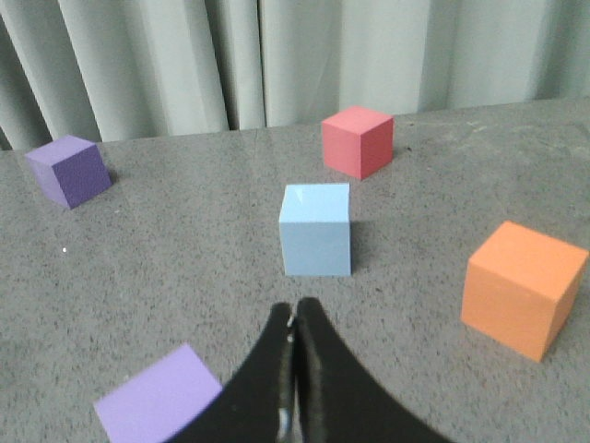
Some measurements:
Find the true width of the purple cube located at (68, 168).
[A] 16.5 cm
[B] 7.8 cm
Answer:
B
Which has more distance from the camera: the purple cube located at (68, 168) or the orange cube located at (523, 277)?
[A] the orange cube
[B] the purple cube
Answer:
B
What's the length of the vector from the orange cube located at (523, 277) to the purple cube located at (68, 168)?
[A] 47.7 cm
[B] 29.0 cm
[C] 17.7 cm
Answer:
A
